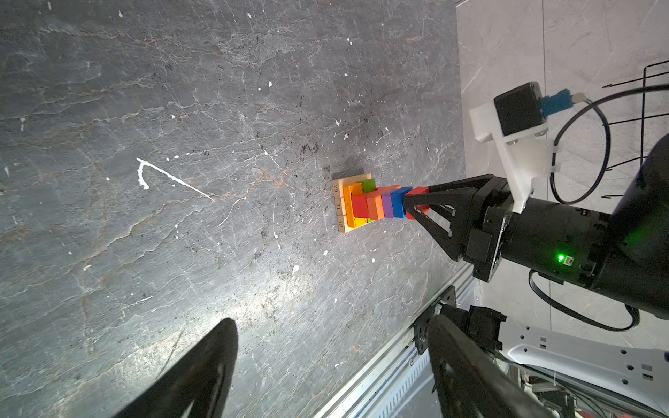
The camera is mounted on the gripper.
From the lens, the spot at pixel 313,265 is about 32.3 cm away.
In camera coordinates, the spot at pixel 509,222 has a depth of 19.9 cm.
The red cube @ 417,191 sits 27.5 cm from the camera.
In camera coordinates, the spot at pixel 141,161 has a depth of 20.1 cm.
